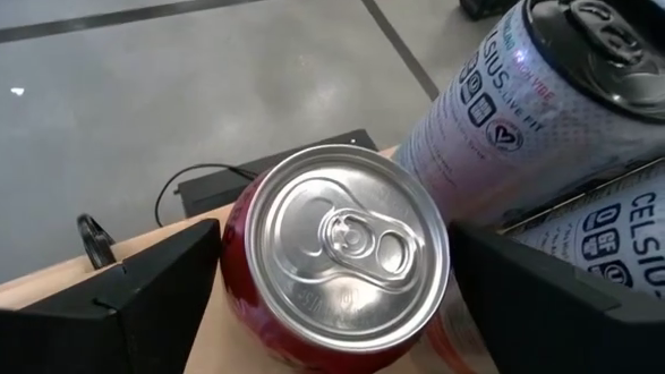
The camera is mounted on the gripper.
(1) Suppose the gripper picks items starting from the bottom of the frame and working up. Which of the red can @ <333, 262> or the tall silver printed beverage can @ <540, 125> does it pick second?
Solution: the tall silver printed beverage can
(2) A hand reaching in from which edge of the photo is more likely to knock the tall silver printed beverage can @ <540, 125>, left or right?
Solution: right
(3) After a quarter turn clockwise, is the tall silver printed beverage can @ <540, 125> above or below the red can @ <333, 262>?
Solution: below
